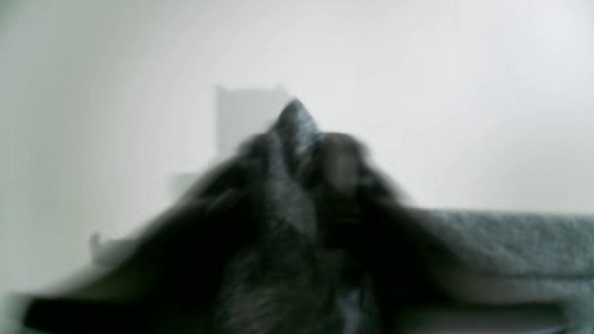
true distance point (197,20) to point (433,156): 122 millimeters.
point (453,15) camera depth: 105 millimeters.
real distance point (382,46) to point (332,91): 28 millimeters.
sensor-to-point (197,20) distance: 118 millimeters.
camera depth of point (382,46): 106 millimeters.
